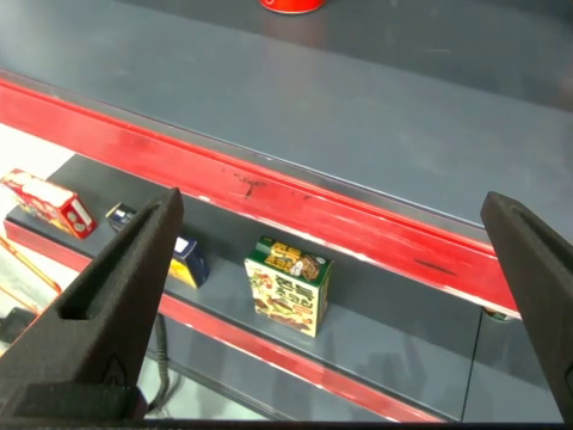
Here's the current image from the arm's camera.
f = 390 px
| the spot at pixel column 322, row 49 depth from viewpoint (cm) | 36.9 |
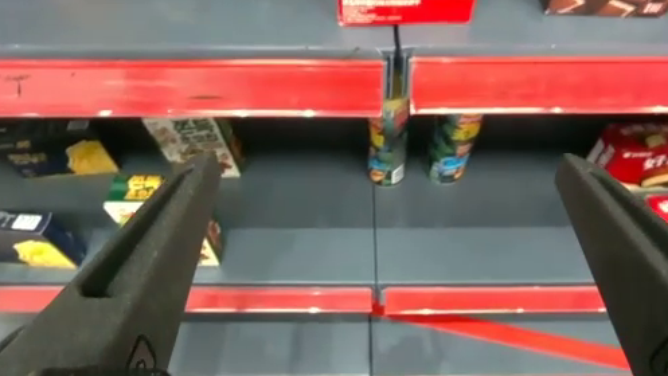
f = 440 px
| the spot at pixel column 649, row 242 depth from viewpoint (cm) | 8.7 |
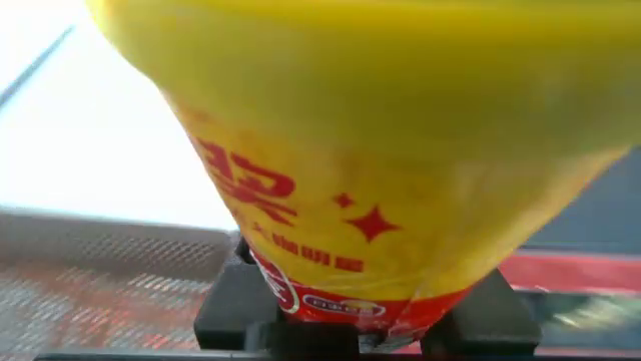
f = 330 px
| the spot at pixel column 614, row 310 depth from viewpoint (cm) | 31.9 |
